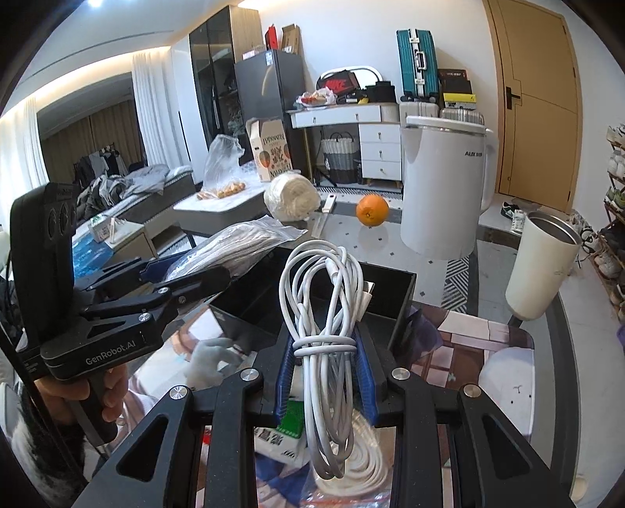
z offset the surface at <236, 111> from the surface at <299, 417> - 196.3cm
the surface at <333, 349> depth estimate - 9.3cm
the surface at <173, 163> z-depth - 276.3cm
